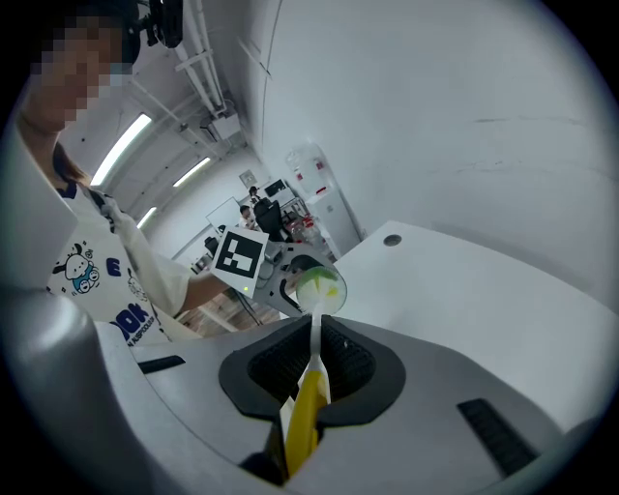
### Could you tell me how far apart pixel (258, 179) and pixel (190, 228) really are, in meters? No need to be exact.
2.89 m

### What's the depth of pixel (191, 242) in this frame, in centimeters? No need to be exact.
418 cm

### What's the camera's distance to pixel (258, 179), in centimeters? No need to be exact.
431 cm

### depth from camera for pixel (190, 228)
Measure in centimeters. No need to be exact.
407 cm

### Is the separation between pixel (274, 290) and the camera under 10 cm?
no

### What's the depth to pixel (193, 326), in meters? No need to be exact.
2.28 m

